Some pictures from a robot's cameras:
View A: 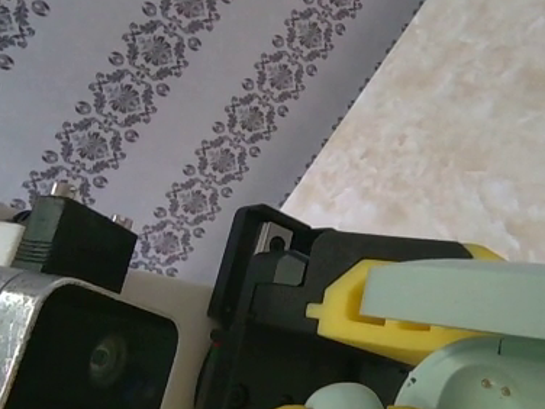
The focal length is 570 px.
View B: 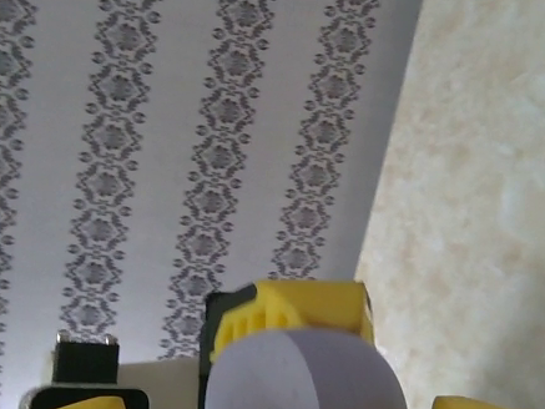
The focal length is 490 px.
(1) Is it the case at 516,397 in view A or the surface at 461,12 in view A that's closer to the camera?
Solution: case at 516,397 in view A
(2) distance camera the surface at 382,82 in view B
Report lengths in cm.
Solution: 67.1
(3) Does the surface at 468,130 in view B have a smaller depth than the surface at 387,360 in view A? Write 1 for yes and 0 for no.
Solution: 0
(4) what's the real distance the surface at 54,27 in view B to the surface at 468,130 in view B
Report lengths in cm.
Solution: 47.2
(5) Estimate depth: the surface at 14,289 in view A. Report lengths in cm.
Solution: 10.0
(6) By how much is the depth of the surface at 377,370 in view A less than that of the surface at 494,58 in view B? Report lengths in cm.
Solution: 28.6
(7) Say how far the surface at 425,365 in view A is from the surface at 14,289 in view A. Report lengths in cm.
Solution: 7.5
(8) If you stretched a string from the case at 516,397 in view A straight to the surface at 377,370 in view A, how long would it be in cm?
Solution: 7.0
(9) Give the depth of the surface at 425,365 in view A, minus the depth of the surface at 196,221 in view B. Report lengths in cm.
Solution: -54.8
